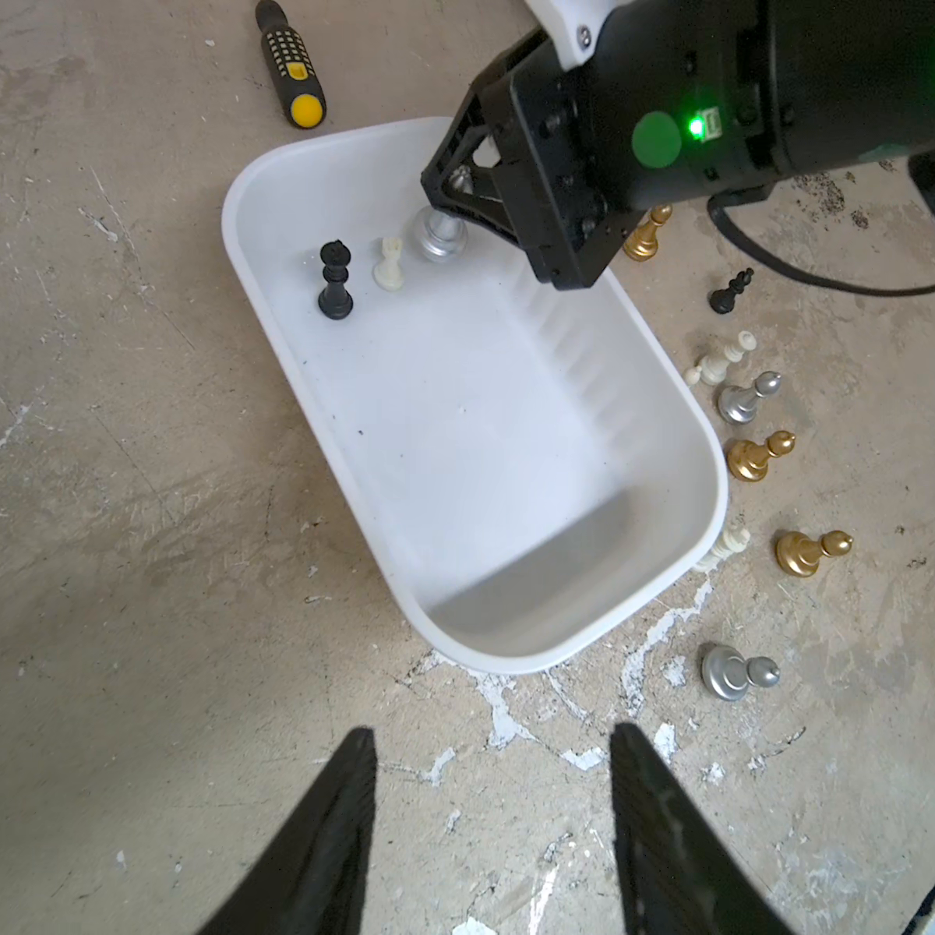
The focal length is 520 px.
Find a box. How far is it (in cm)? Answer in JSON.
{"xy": [721, 486], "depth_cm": 23.7}
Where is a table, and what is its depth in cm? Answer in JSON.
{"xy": [1, 404], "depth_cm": 23.3}
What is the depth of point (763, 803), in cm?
26.1
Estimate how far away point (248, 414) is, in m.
0.26
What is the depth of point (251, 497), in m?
0.25
